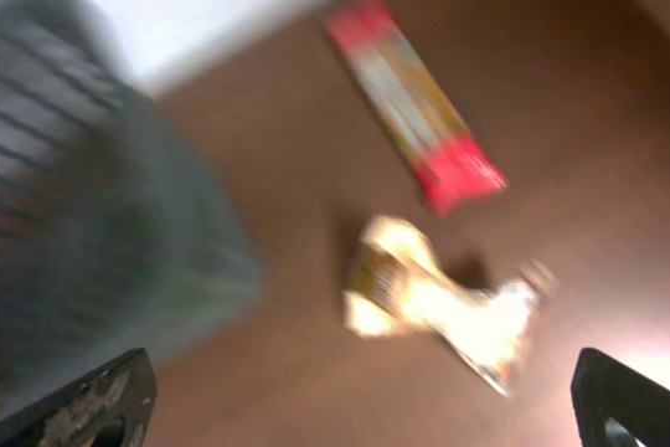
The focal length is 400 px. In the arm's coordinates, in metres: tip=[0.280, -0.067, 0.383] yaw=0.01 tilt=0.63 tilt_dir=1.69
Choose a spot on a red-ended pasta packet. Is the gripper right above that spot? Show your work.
Red-ended pasta packet: pixel (458, 175)
Going straight down, the gripper lands at: (394, 318)
Gap right in the picture ≈ 0.078 m
Gap up in the picture ≈ 0.168 m
Picture right, in the arm's axes = (cos(yaw), sin(yaw)) = (cos(0.01), sin(0.01)) = (1.000, 0.010)
Picture up, in the arm's axes = (-sin(yaw), cos(yaw)) = (-0.010, 1.000)
Move = gap right × picture right + gap up × picture up = 0.078 × (1.000, 0.010) + 0.168 × (-0.010, 1.000) = (0.076, 0.169) m
Goal = tip + move = (0.280, -0.067) + (0.076, 0.169) = (0.356, 0.102) m
Length of the move = √(0.076² + 0.169²) = 0.185 m
Lined up (within 0.02 m)? 0.185 ≥ 0.02, so no
